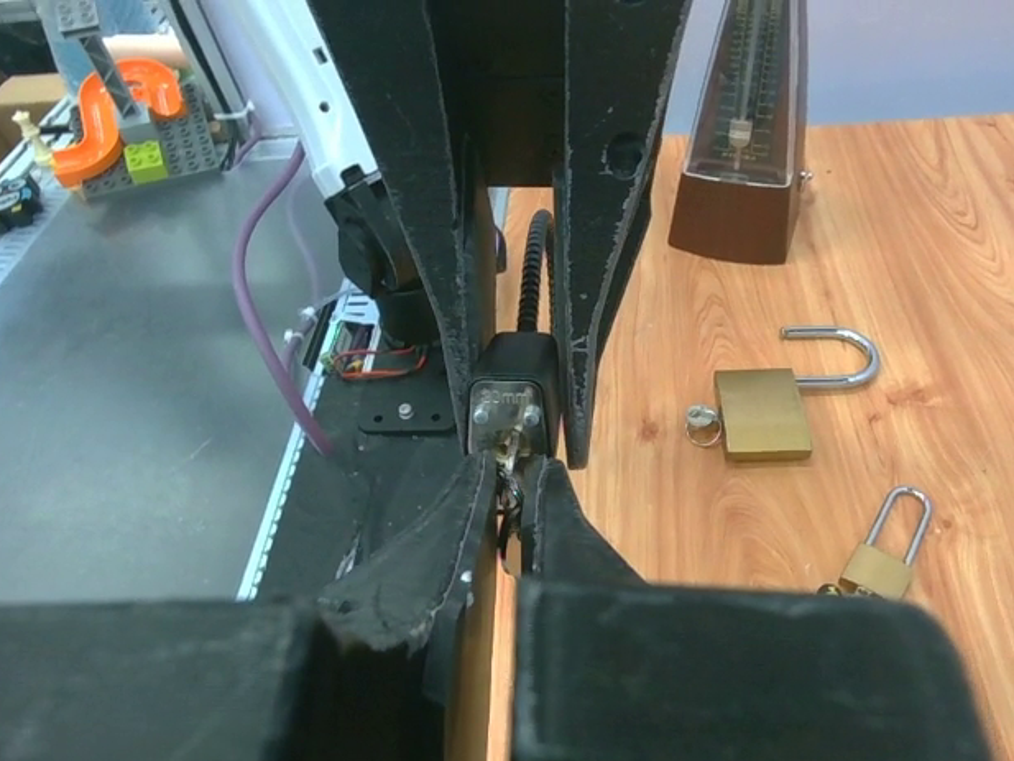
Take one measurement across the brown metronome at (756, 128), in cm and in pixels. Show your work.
Physical span ≈ 7.5 cm
Endpoints: (697, 114), (802, 140)
Span in pixels = √((802 − 697)² + (140 − 114)²) = 108 px
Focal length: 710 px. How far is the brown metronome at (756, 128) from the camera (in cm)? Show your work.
Distance from the camera = focal length × physical span ÷ span in pixels = 710 × 7.5 ÷ 108 = 49.3 cm
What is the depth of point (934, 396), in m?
0.45
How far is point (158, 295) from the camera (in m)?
0.60
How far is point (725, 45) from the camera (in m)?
0.46
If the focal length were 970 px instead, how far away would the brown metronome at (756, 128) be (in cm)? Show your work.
Distance from the camera = focal length × physical span ÷ span in pixels = 970 × 7.5 ÷ 108 = 67.4 cm
